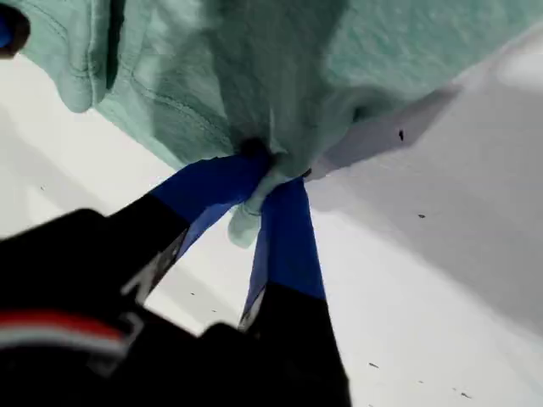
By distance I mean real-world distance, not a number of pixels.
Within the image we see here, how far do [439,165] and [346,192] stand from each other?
0.035 m

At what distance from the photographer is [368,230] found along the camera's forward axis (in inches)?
6.20

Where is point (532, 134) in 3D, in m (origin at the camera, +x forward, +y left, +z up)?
(0.110, -0.069, 0.018)

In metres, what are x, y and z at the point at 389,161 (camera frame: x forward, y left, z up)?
(0.137, -0.039, 0.014)

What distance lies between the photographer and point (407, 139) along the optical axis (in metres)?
0.129

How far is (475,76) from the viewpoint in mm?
111

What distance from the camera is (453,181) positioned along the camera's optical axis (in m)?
0.129

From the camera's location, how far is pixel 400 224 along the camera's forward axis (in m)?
0.149

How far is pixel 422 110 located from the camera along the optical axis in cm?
12.2

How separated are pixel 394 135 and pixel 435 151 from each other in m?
0.013

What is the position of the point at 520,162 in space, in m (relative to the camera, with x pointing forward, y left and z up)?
(0.116, -0.069, 0.011)

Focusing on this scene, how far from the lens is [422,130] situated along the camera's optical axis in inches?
4.94

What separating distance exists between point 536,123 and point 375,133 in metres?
0.043

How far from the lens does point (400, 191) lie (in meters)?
0.141

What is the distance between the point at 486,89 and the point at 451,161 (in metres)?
0.023

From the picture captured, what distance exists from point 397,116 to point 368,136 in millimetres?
12

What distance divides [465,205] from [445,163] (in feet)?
0.053

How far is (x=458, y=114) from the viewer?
117mm
